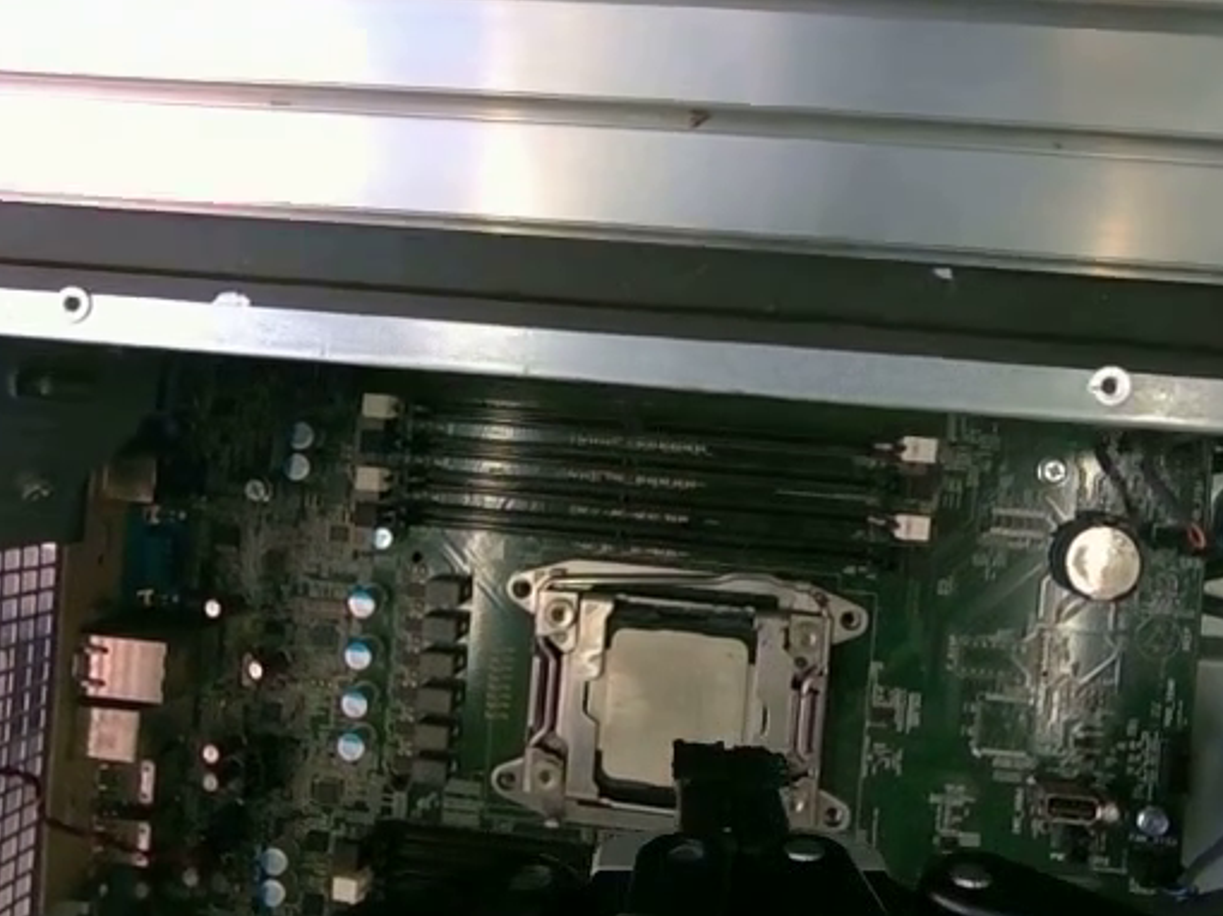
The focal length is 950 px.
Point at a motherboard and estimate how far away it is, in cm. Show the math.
Location: (425, 615)
Edges: (87, 663), (1188, 742)
Apparent span = √((1188 − 87)² + (742 − 663)²) = 1104 px
Physical span ≈ 30.6 cm
Depth = focal length × physical span ÷ apparent span = 950 × 30.6 ÷ 1104 = 26.3 cm
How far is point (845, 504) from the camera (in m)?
0.269
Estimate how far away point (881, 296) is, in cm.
12.2
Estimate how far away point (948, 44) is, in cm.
29.4
